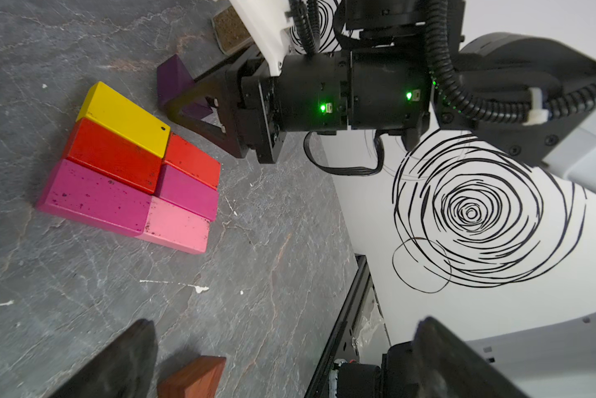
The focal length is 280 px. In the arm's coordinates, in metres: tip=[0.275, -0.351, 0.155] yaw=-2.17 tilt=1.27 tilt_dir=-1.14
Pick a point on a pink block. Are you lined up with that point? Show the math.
Pink block: at (86, 197)
Going straight down, the gripper lands at: (70, 330)
Offset right in the image ~ -0.020 m, ignoring height (the point only appears right of the landing spot because of the viewpoint)
Offset up in the image ~ 0.069 m
Image right, in the arm's axes = (cos(yaw), sin(yaw)) = (cos(-2.17), sin(-2.17)) = (-0.564, -0.826)
Image up, in the arm's axes = (-sin(yaw), cos(yaw)) = (0.826, -0.564)
Move = offset right * image right + offset up * image up = -0.020 * (-0.564, -0.826) + 0.069 * (0.826, -0.564) = (0.068, -0.022) m
New position = tip + move = (0.275, -0.351) + (0.068, -0.022) = (0.343, -0.373) m
Length of the move = sqrt(0.068**2 + (-0.022)**2) = 0.071 m
Lined up (within 0.02 m)? 0.071 >= 0.02, so no
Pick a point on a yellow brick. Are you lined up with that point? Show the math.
Yellow brick: at (108, 108)
Going straight down, the gripper lands at: (70, 330)
Offset right in the image ~ -0.024 m, ignoring height (the point only appears right of the landing spot because of the viewpoint)
Offset up in the image ~ 0.131 m
Image right, in the arm's axes = (cos(yaw), sin(yaw)) = (cos(-2.17), sin(-2.17)) = (-0.564, -0.826)
Image up, in the arm's axes = (-sin(yaw), cos(yaw)) = (0.826, -0.564)
Move = offset right * image right + offset up * image up = -0.024 * (-0.564, -0.826) + 0.131 * (0.826, -0.564) = (0.122, -0.054) m
New position = tip + move = (0.275, -0.351) + (0.122, -0.054) = (0.397, -0.405) m
Length of the move = sqrt(0.122**2 + (-0.054)**2) = 0.133 m
Lined up (within 0.02 m)? 0.133 >= 0.02, so no
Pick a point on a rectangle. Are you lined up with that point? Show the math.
Rectangle: at (97, 147)
Going straight down, the gripper lands at: (70, 330)
Offset right in the image ~ -0.023 m, ignoring height (the point only appears right of the landing spot because of the viewpoint)
Offset up in the image ~ 0.101 m
Image right, in the arm's axes = (cos(yaw), sin(yaw)) = (cos(-2.17), sin(-2.17)) = (-0.564, -0.826)
Image up, in the arm's axes = (-sin(yaw), cos(yaw)) = (0.826, -0.564)
Move = offset right * image right + offset up * image up = -0.023 * (-0.564, -0.826) + 0.101 * (0.826, -0.564) = (0.096, -0.038) m
New position = tip + move = (0.275, -0.351) + (0.096, -0.038) = (0.371, -0.389) m
Length of the move = sqrt(0.096**2 + (-0.038)**2) = 0.103 m
Lined up (within 0.02 m)? 0.103 >= 0.02, so no
